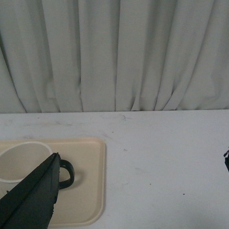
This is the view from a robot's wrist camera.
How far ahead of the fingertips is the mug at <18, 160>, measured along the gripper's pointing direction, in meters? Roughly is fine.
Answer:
Still 0.20 m.
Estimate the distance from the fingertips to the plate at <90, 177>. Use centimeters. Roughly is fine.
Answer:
Estimated at 35 cm.
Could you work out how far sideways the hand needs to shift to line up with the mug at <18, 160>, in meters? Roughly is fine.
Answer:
Probably 0.20 m left.
